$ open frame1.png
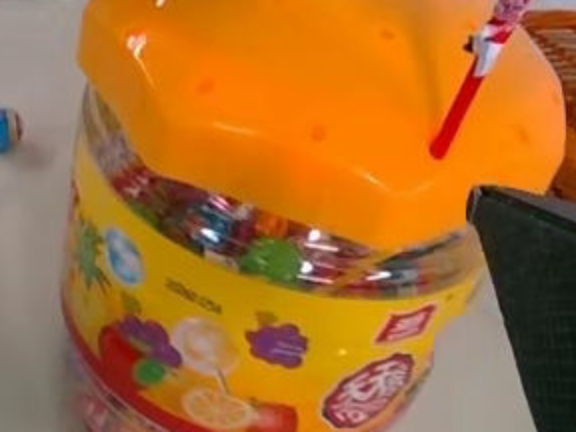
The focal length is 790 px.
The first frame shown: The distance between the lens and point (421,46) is 199 millimetres.
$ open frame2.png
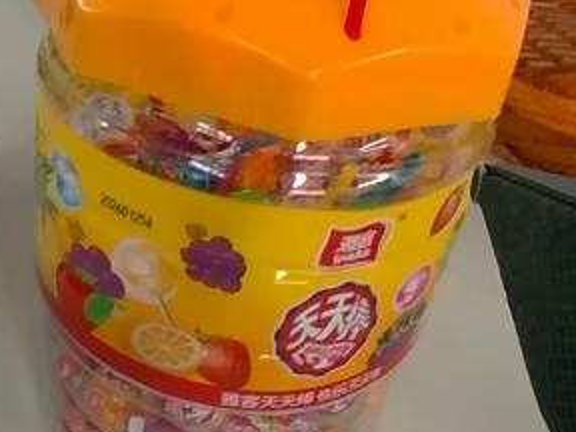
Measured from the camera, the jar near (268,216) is 197 millimetres away.
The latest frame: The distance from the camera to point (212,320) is 220 millimetres.
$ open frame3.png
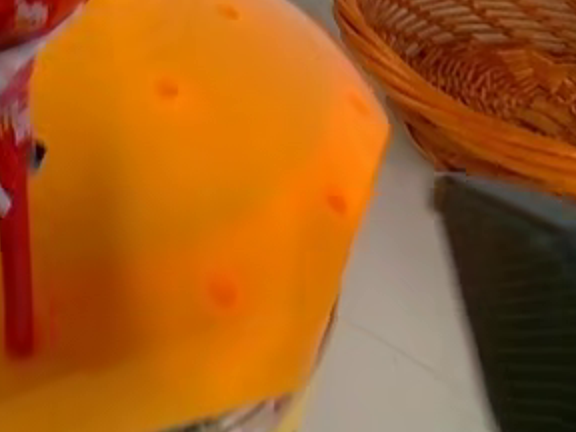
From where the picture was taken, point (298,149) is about 140 millimetres away.
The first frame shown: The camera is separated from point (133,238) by 220 millimetres.
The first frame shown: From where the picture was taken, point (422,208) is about 188 millimetres away.
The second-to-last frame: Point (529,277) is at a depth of 95 millimetres.
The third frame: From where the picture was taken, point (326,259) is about 136 millimetres away.
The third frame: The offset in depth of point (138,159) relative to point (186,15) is -28 millimetres.
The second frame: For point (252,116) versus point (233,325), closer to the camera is point (252,116).
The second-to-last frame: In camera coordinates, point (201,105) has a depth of 178 millimetres.
